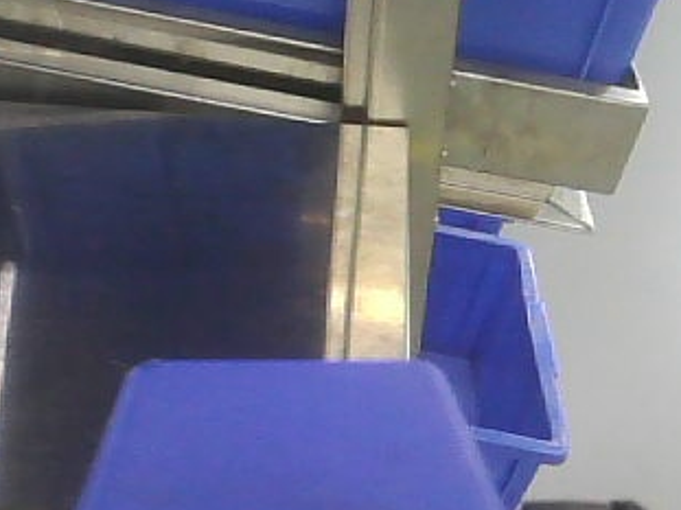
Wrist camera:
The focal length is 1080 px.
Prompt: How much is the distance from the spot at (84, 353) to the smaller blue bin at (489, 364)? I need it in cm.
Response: 73.4

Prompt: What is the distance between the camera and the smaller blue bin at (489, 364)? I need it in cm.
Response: 114.8

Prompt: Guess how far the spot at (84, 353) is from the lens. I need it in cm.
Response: 46.9

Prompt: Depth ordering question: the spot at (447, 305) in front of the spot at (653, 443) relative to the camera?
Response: Yes

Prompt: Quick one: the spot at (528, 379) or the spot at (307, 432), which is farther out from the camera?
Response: spot at (528, 379)

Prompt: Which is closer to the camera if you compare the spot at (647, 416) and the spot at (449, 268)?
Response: spot at (449, 268)

